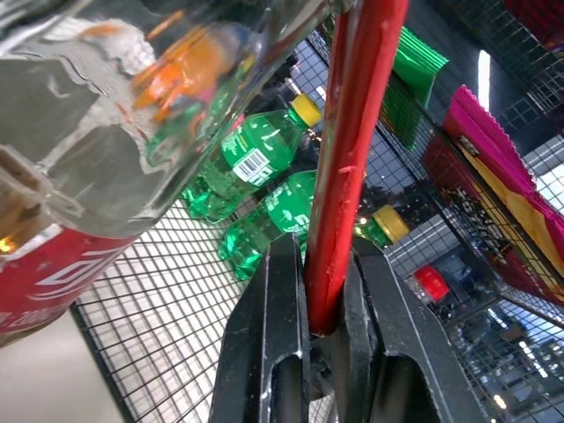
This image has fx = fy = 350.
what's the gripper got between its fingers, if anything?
a long, shiny red stick-like item

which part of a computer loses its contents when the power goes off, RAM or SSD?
RAM

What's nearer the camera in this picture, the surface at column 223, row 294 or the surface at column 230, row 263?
Closer: the surface at column 223, row 294

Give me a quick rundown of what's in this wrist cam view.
Black gripper fingers are in the foreground, with wire mesh baskets or racks behind them. Green plastic bottles with yellow caps lie in the mesh, and there are brightly coloured snack-style packets on the right. A large clear bottle with a red label fills the upper left, very close to the camera.

